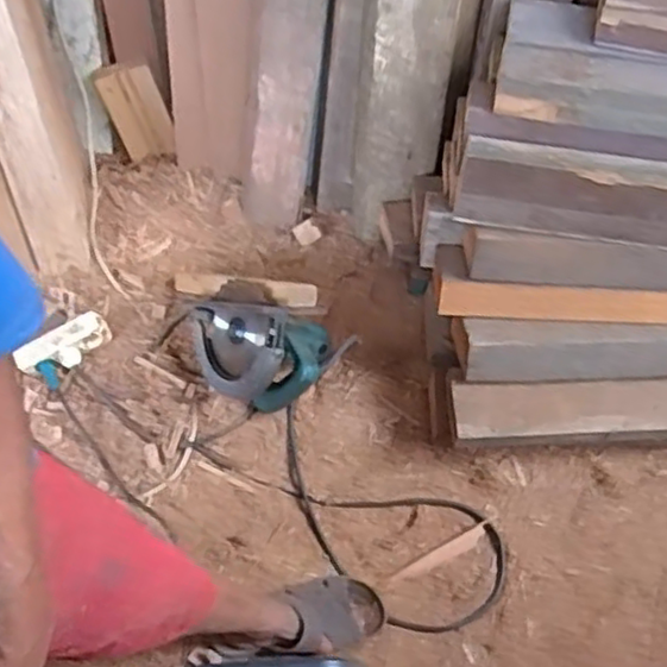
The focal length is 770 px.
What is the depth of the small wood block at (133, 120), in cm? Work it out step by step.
Edge pixels: (115, 63), (157, 158)
Physical size ≈ 20.1 cm
Apparent size = √((157 − 115)² + (158 − 63)²) = 104 px
Depth = focal length × physical size ÷ apparent size = 770 × 20.1 ÷ 104 = 148.8 cm
